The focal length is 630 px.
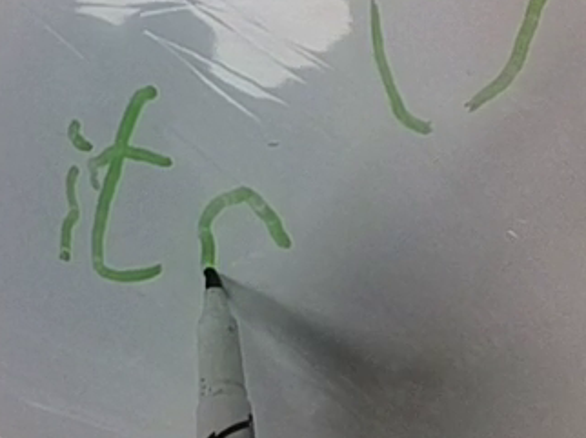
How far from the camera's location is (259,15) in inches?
4.64

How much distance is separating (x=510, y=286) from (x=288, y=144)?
5.6cm

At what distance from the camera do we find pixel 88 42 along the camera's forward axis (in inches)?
4.90

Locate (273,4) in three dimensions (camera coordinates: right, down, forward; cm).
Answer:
(-0.3, -4.1, 11.7)

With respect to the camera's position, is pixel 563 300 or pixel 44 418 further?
pixel 44 418

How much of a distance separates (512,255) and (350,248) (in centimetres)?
3.4

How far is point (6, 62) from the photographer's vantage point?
0.128 metres

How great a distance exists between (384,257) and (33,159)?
0.268 ft

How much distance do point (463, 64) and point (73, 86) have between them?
0.267ft

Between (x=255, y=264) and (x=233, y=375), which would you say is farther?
(x=255, y=264)

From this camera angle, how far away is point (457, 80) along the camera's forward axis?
0.381 ft

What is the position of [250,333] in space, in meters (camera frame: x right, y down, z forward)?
(-0.010, 0.026, 0.141)

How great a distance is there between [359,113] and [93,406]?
0.102 meters

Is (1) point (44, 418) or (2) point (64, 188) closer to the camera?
(2) point (64, 188)

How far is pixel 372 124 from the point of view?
12.1 cm

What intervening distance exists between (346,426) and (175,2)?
4.08 inches

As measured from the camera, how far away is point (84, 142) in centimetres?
13.2

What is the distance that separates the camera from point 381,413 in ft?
0.468

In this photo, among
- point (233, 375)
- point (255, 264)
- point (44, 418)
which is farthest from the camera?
point (44, 418)

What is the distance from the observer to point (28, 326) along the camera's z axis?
15.1 centimetres

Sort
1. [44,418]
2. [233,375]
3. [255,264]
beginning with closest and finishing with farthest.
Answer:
[233,375] < [255,264] < [44,418]

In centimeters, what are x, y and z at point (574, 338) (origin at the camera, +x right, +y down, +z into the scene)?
(6.3, 2.7, 12.9)

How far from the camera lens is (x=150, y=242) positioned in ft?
0.451
